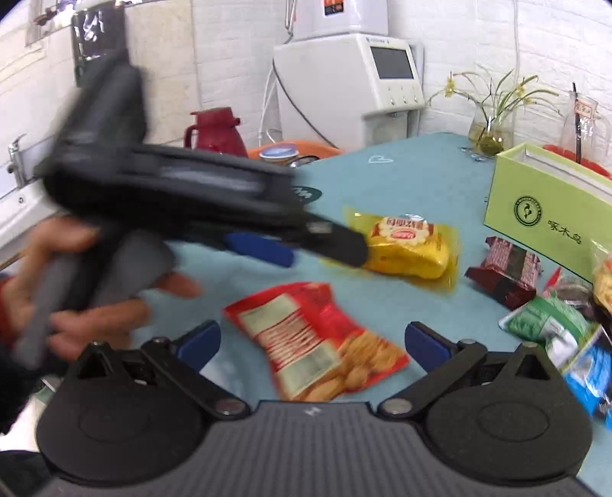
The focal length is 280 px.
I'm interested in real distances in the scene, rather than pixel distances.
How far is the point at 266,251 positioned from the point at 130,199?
0.415 feet

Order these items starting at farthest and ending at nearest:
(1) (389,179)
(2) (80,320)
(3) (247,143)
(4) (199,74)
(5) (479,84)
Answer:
(3) (247,143) > (4) (199,74) > (5) (479,84) > (1) (389,179) > (2) (80,320)

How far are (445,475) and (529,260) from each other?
243 millimetres

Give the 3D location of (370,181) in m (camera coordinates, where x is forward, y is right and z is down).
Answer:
(0.419, 0.083, -0.110)

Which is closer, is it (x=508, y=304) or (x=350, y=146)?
(x=508, y=304)

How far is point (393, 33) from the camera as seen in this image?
2.230 feet

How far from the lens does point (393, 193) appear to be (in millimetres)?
381

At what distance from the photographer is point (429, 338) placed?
0.347 feet

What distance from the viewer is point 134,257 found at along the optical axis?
0.133m

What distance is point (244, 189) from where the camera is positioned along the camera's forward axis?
0.316 ft

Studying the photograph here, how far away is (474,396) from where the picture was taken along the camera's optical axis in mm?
53

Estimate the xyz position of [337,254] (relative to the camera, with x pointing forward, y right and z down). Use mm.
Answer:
(144, 11, 1)

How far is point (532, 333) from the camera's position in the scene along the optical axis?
0.158 meters

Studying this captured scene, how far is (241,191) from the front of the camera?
0.096m

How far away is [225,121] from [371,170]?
309 mm

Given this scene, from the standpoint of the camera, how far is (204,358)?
10.5cm

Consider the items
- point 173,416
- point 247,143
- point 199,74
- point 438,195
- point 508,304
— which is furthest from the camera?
point 247,143

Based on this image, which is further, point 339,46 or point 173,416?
point 339,46

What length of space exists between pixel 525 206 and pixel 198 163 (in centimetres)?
31.3

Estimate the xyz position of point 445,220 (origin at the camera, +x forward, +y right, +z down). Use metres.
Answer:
(0.319, 0.157, -0.041)

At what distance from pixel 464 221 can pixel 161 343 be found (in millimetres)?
336

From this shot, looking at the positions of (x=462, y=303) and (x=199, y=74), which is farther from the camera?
(x=199, y=74)

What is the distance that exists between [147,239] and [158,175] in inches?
2.18
